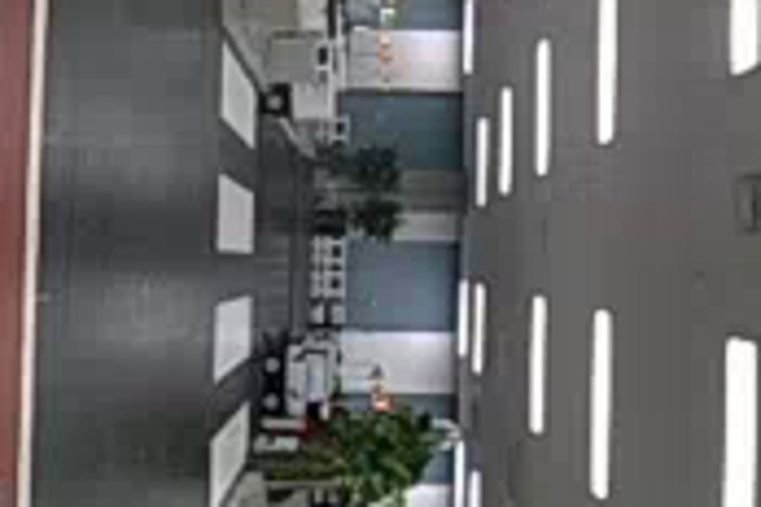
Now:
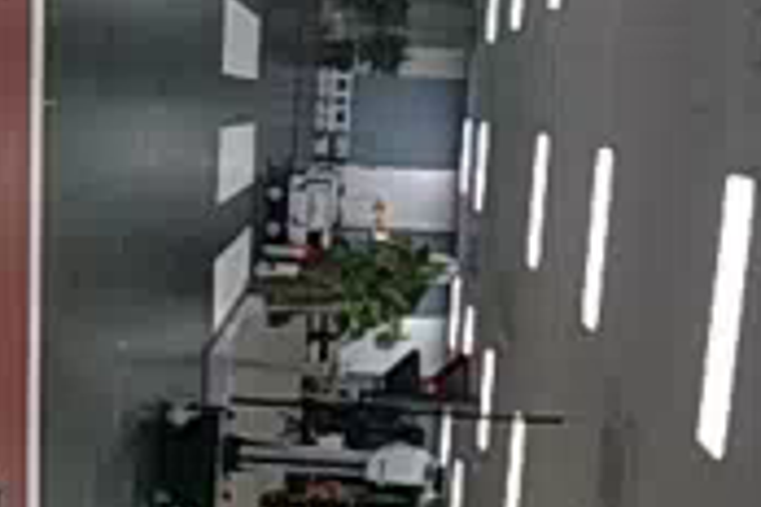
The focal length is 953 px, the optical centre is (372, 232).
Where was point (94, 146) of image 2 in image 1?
[88, 331]
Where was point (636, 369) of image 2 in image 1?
out of view
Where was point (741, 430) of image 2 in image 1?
out of view
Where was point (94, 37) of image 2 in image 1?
[89, 225]
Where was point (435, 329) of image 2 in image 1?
[440, 499]
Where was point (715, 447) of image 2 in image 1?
out of view
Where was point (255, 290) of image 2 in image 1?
[254, 467]
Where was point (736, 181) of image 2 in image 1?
[737, 344]
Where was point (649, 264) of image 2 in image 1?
[656, 429]
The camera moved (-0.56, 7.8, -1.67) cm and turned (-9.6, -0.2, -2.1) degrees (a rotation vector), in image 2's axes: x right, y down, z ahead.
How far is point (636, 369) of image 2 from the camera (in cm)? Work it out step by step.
In image 1: out of view, so can't triangulate
Estimated depth ≈ 550.8 cm
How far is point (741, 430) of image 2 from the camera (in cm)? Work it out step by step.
In image 1: out of view, so can't triangulate
Estimated depth ≈ 399.3 cm
